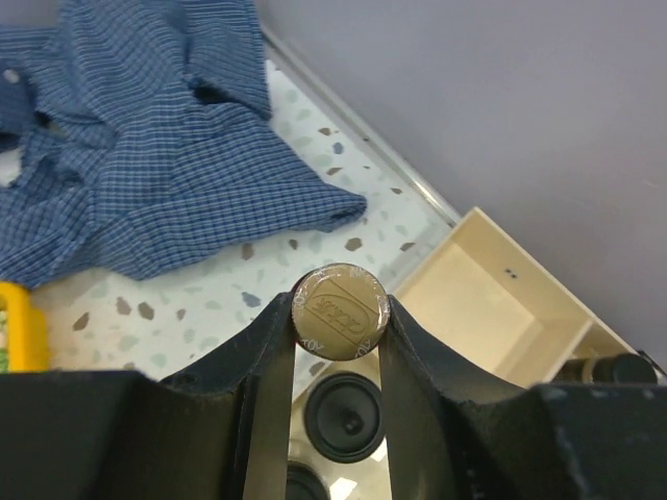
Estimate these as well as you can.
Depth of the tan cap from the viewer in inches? 4.8
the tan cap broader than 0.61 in Yep
